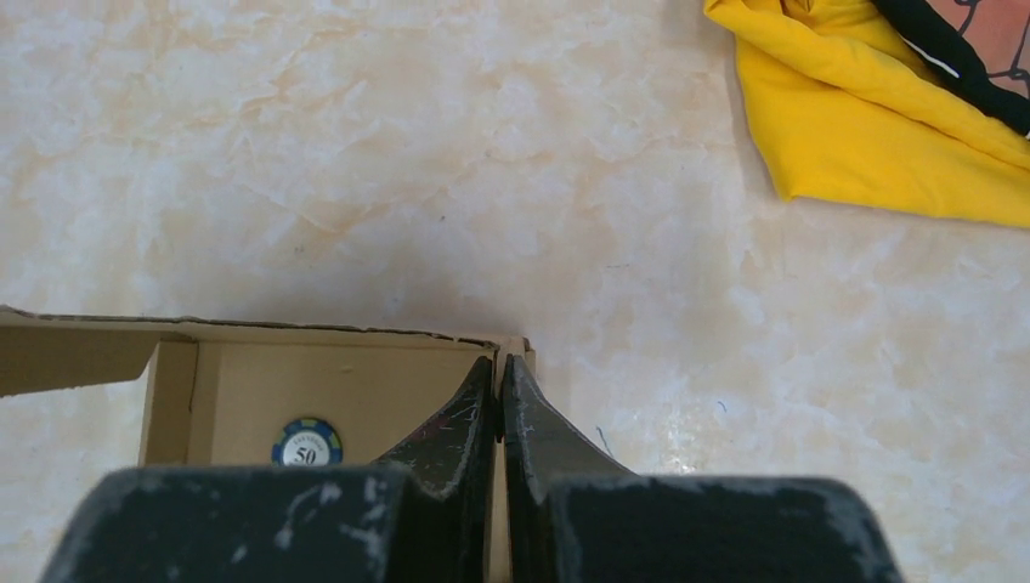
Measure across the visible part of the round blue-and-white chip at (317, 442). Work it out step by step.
Actual span ~ 3.6 cm
Edge pixels: (276, 442), (340, 442)
Span in the image = 340 - 276 = 64 px
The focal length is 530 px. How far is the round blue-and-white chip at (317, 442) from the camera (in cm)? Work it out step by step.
Distance from the camera = focal length * actual span / span in the image = 530 * 3.6 / 64 = 29.8 cm
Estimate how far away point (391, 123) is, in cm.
31.6
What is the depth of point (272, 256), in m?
0.310
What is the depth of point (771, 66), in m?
0.285
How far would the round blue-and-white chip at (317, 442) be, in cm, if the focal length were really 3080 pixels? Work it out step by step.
Distance from the camera = focal length * actual span / span in the image = 3080 * 3.6 / 64 = 173.2 cm
